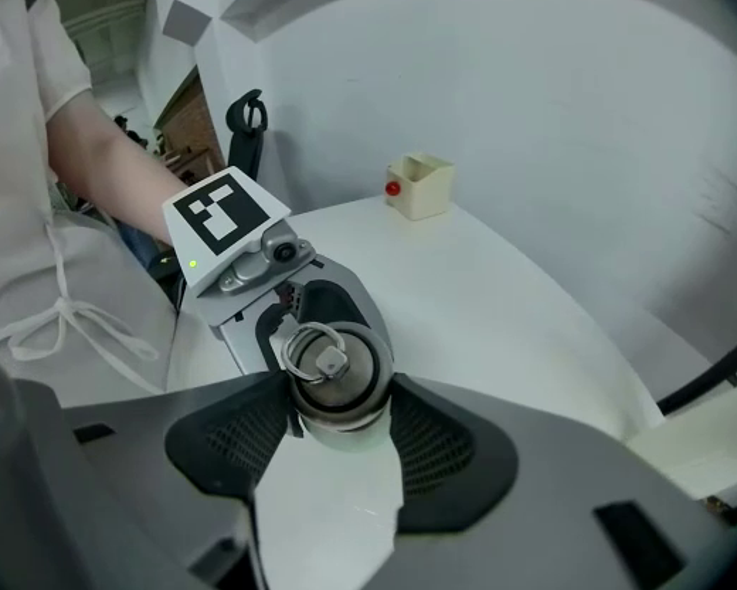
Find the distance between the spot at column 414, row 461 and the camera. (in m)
Approx. 0.081 m.
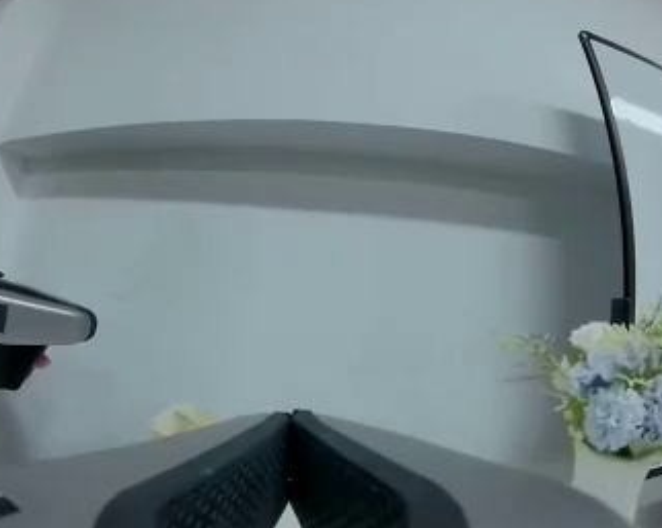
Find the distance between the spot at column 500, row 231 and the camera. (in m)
Approx. 0.753 m.
